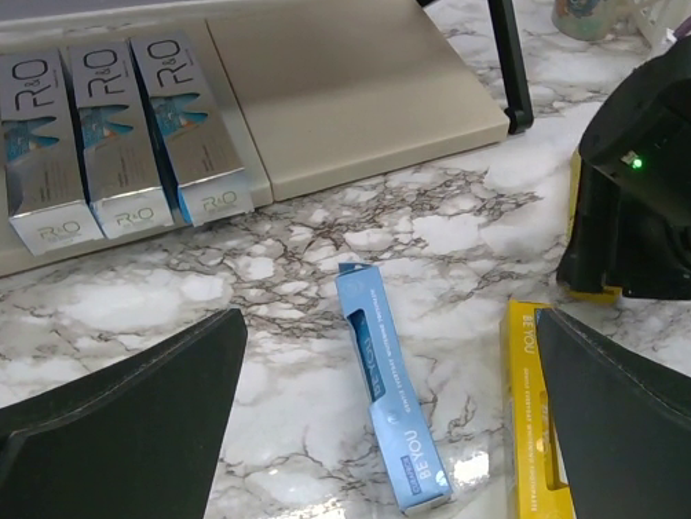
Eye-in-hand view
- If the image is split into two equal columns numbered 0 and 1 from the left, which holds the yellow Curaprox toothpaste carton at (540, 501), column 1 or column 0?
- column 1
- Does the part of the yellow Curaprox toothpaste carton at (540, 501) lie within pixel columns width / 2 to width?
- yes
